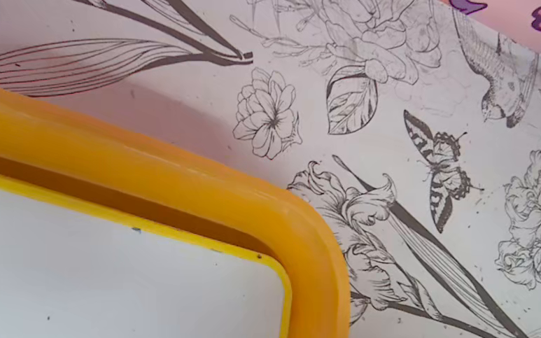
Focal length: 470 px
Prompt: Range to point [259, 307]? Answer in inches. Reply in plain English.
Response: I'd say 10.5 in.

Prompt: Can you measure point [231, 274] to point [227, 33]? Answer in inches. Reply in plain English.
Response: 6.9 in

Prompt: Pick the nearer of point [433, 9] and point [6, 155]. Reply in plain English.
Response: Looks like point [6, 155].

Prompt: Judging by depth only, is point [227, 33] nearer to the viewer than point [231, 274]? Return a boolean.
Response: false

